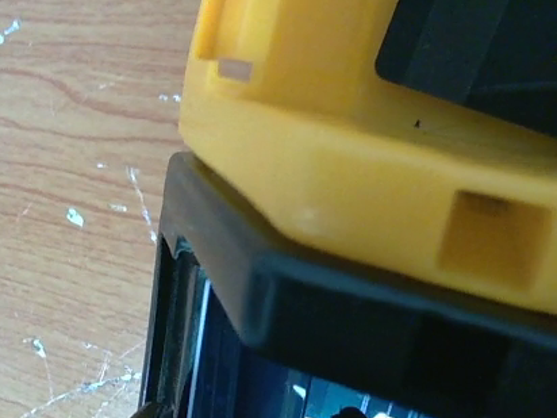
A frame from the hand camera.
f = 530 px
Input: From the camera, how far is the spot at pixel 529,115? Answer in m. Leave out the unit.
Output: 0.104
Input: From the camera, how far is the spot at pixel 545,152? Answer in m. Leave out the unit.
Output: 0.105
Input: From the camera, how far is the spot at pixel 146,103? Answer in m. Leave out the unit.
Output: 0.140
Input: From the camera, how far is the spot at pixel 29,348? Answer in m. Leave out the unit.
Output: 0.164
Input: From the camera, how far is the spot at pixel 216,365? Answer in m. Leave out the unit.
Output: 0.079
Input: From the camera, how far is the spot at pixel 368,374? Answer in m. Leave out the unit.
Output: 0.042
